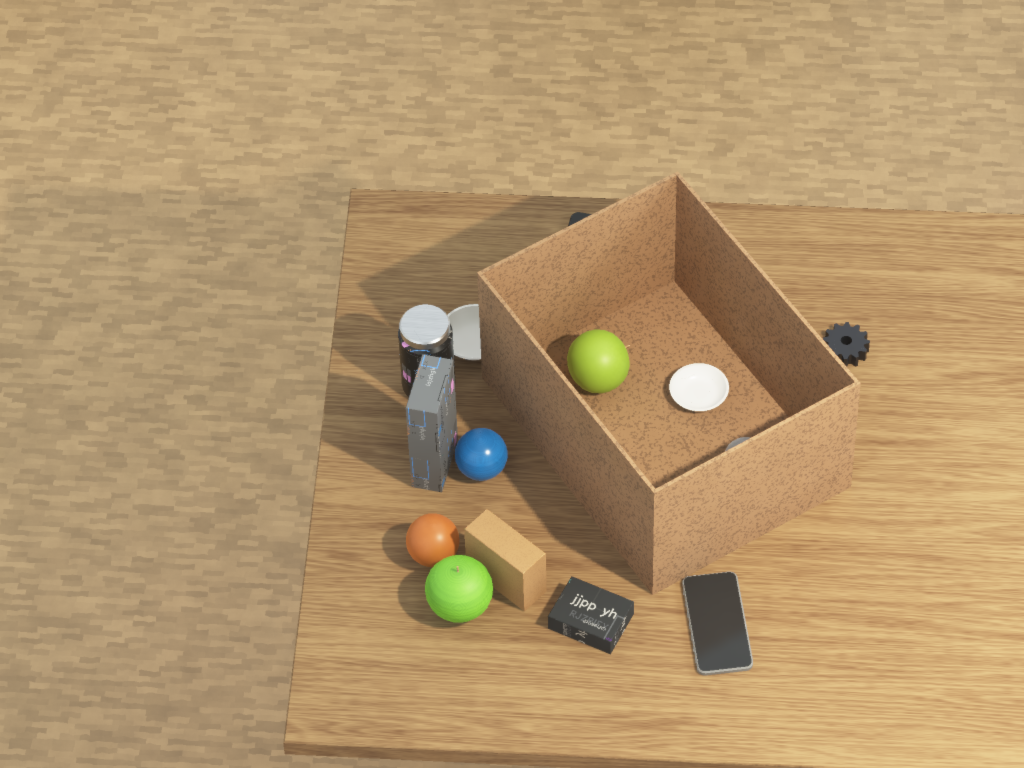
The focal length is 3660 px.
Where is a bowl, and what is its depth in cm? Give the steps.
Location: (699, 387)
Opposite edges: (680, 368), (717, 405)
Size in the image = sqrt((717 - 680)^2 + (405 - 368)^2) = 52 px
Real size ≈ 7.0 cm
Distance from the camera = focal length * real size / size in the image = 3660 * 7.0 / 52 = 492.7 cm
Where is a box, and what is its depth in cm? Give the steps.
Location: (591, 615)
Opposite edges: (557, 601), (624, 628)
Size in the image = sqrt((624 - 557)^2 + (628 - 601)^2) = 72 px
Real size ≈ 9.0 cm
Distance from the camera = focal length * real size / size in the image = 3660 * 9.0 / 72 = 457.5 cm
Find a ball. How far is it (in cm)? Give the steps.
Location: (481, 454)
Opposite edges: (462, 472), (499, 435)
Size in the image = sqrt((499 - 462)^2 + (472 - 435)^2) = 52 px
Real size ≈ 6.5 cm
Distance from the camera = focal length * real size / size in the image = 3660 * 6.5 / 52 = 457.5 cm
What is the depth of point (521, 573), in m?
4.449
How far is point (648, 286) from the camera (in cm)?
478.9
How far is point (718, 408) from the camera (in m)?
4.689
